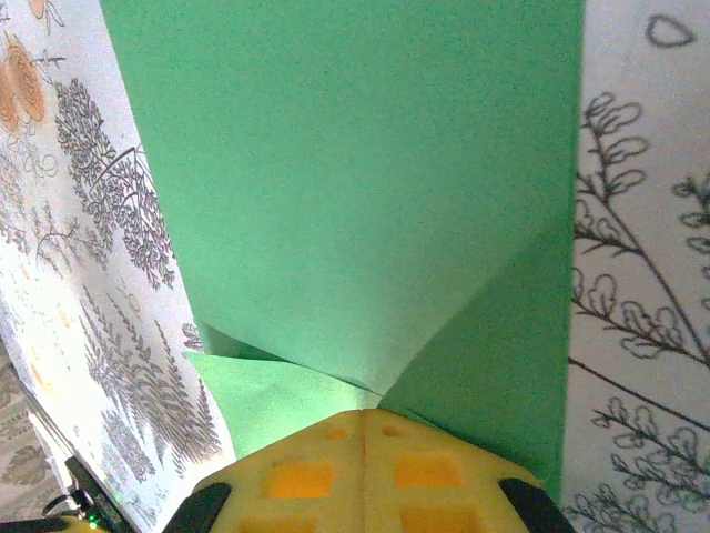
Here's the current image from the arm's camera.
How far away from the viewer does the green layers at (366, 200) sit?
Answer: 7.3cm from the camera.
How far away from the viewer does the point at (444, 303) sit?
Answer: 7.0cm from the camera.
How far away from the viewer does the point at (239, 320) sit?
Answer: 11.5cm from the camera.
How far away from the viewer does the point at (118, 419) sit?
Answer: 25.3cm from the camera.
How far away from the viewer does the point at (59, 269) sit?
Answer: 22.2cm from the camera.
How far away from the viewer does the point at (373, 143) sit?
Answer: 6.8cm from the camera.
